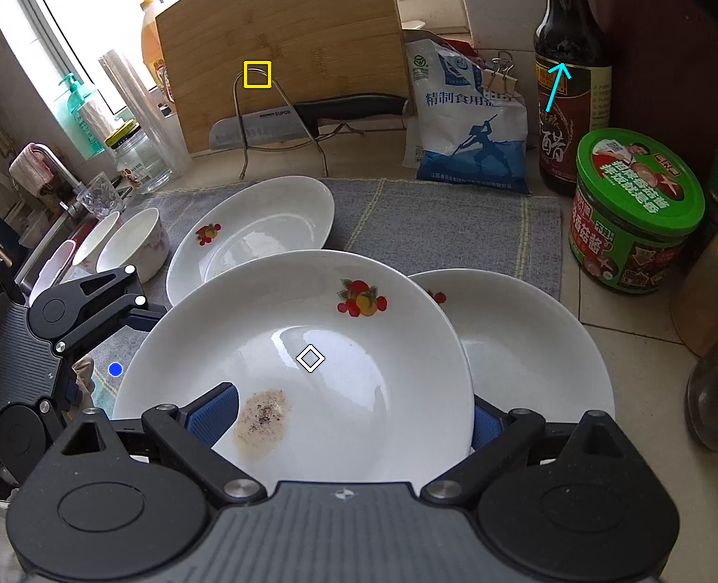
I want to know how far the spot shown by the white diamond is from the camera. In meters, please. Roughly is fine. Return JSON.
{"result_m": 0.16}
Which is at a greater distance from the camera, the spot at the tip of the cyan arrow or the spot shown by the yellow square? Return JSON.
{"result": "spot shown by the yellow square"}
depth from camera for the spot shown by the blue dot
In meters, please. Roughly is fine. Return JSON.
{"result_m": 0.29}
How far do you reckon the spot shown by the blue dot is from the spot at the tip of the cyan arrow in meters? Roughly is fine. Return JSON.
{"result_m": 0.49}
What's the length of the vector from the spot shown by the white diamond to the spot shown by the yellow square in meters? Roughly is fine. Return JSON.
{"result_m": 0.37}
